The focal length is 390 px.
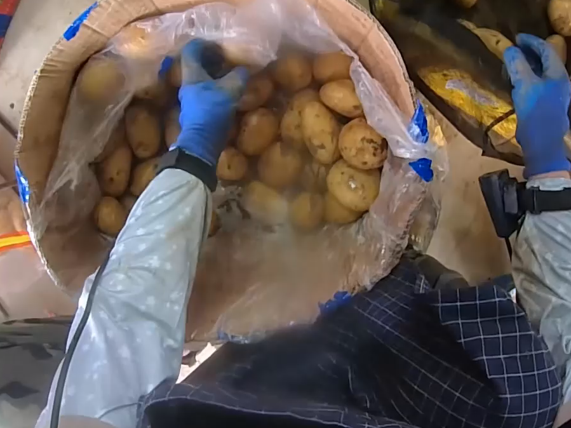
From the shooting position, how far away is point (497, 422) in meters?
0.221

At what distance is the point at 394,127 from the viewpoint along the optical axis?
1.244ft

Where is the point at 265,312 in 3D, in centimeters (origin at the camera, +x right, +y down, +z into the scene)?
(-2.3, 11.3, 43.9)

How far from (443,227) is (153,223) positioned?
52.5cm

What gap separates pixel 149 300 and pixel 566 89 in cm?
45.5

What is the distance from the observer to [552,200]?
12.42 inches

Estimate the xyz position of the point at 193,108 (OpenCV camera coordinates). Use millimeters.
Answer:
(-105, -119, 425)

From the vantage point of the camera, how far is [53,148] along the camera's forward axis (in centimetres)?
43.4

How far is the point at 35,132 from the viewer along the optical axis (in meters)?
0.396

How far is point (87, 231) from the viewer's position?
506 millimetres

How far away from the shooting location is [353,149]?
1.583 feet

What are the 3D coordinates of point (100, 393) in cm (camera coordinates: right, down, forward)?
(-12.7, 12.4, 22.7)

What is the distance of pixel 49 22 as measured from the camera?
0.552 m

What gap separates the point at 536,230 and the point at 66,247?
54.2cm

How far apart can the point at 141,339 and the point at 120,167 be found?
1.155 ft

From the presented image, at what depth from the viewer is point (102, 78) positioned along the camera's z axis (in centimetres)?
44.1

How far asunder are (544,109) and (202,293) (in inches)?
18.10

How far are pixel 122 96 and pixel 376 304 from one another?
0.391 meters
